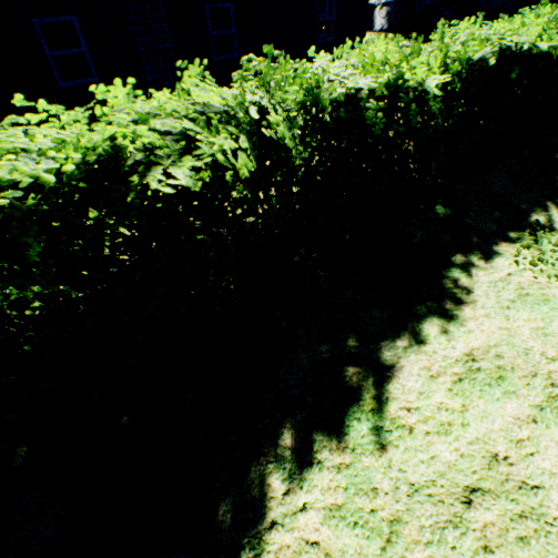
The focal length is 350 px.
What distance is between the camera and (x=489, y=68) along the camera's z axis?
551cm

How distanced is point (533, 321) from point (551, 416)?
3.82 ft

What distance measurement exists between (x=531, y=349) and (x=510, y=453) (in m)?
1.18

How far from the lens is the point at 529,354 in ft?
11.7

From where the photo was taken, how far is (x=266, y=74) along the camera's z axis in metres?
3.87

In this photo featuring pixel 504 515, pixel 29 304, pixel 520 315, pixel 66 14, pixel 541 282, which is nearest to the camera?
pixel 504 515

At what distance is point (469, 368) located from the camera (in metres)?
3.51

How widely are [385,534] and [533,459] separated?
139 centimetres

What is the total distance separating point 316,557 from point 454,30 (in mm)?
7489

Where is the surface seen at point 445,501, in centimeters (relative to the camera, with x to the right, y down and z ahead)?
(136, 180, 288)

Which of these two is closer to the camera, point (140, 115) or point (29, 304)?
point (140, 115)

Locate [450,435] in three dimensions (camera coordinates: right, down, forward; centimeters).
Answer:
(155, 139, 315)

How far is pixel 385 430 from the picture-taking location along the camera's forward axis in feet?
10.8

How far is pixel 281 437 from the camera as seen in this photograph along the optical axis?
3.35 meters

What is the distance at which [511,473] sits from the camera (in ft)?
9.50

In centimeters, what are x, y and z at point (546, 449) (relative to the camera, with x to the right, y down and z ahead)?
(229, 145, 295)

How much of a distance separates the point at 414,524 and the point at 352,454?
0.68 metres

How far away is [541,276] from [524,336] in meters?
1.26

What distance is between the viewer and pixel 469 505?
283cm

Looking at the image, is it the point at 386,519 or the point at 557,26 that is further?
the point at 557,26

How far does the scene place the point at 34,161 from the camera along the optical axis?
2364 millimetres

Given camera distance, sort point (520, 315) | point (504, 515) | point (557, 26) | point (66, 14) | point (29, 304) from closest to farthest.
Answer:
point (504, 515), point (29, 304), point (520, 315), point (557, 26), point (66, 14)

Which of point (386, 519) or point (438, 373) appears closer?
point (386, 519)
